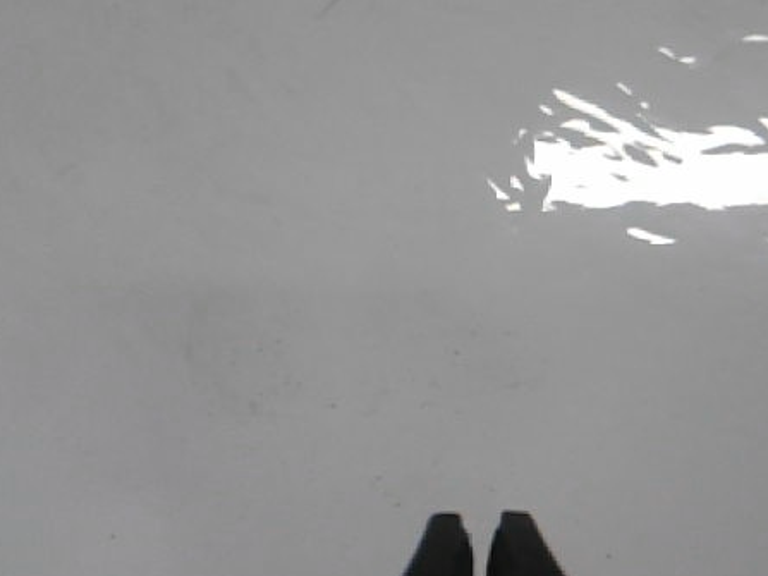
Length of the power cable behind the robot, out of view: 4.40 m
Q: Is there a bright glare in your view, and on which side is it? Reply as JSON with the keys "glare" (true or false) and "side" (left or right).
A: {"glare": true, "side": "right"}
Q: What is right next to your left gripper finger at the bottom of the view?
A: Your other dark gripper finger is right next to it, across a narrow gap.
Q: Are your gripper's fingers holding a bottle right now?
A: No, your gripper's fingers aren't holding a bottle.
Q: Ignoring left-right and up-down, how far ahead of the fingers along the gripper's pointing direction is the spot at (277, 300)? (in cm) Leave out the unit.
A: 7.1
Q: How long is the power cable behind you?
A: The power cable behind you is 4.40 m long.
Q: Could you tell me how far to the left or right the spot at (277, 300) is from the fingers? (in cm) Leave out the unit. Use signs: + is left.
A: +4.2
